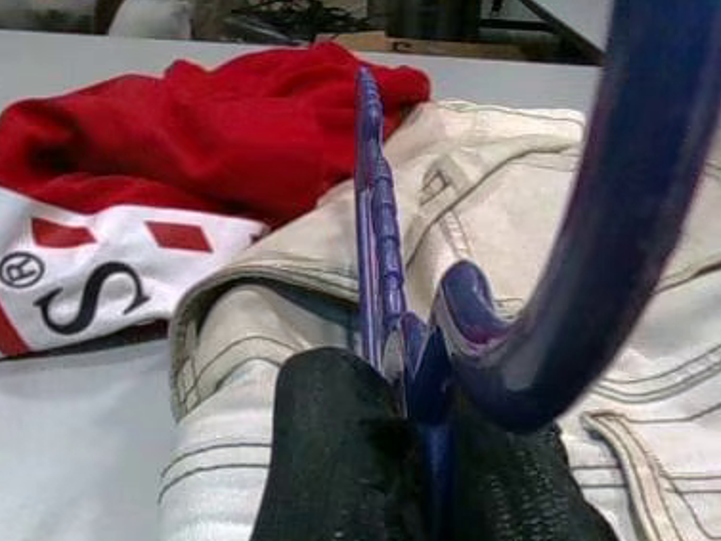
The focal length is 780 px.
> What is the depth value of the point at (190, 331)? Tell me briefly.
0.248 metres from the camera.
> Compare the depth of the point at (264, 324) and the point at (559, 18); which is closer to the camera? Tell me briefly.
Pretty sure it's the point at (264, 324).
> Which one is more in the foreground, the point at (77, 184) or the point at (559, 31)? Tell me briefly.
The point at (77, 184).
